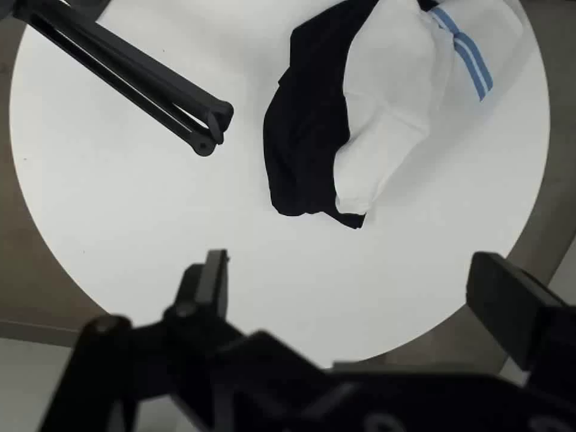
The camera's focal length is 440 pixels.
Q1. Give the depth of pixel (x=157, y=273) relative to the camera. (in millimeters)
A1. around 883 mm

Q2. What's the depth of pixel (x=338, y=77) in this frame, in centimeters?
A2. around 62.4 cm

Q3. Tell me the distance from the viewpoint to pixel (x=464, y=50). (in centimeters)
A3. around 62.5 cm

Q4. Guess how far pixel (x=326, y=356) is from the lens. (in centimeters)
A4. around 96.9 cm

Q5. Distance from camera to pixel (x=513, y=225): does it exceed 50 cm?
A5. yes

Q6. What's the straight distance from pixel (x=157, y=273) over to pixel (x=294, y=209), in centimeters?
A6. around 32.9 cm

